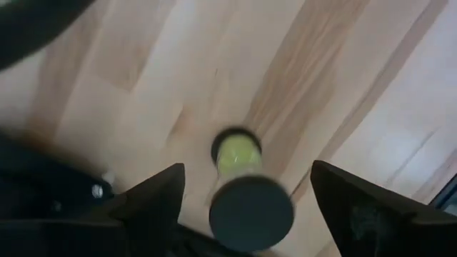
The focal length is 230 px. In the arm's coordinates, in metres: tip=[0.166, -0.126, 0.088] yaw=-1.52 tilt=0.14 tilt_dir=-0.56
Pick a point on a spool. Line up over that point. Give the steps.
Spool: at (246, 187)
Where the gripper would land: (232, 124)
Error right in the picture ≈ -0.001 m
Error up in the picture ≈ -0.012 m
Picture right, in the arm's axes = (cos(yaw), sin(yaw)) = (cos(-1.52), sin(-1.52)) = (0.051, -0.999)
Picture up, in the arm's axes = (-sin(yaw), cos(yaw)) = (0.999, 0.051)
Move = error right × picture right + error up × picture up = -0.001 × (0.051, -0.999) + (-0.012) × (0.999, 0.051) = (-0.012, 0.000) m
Goal = tip + move = (0.166, -0.126) + (-0.012, 0.000) = (0.154, -0.126) m
Length of the move = √((-0.012)² + 0.000²) = 0.012 m
Lined up to begin with (within 0.02 m)? 0.012 < 0.02, so yes
